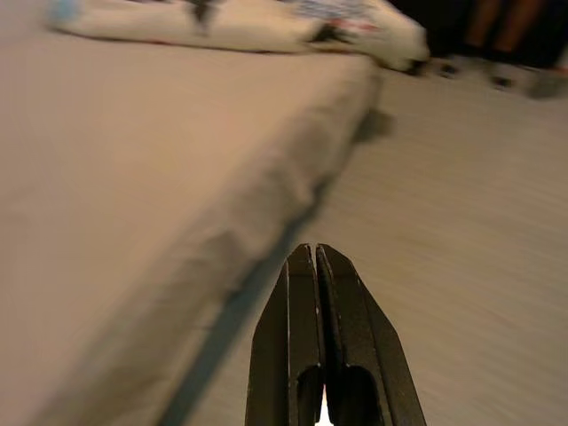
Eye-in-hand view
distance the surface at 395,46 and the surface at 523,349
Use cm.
Close to 84.6 centimeters.
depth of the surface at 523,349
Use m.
The camera is 0.864 meters from the surface at 523,349.
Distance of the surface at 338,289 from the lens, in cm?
Depth: 8.3 centimeters.
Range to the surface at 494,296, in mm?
It's roughly 943 millimeters from the lens.
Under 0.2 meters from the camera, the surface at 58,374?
no
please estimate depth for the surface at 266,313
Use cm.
Roughly 8.0 centimeters.
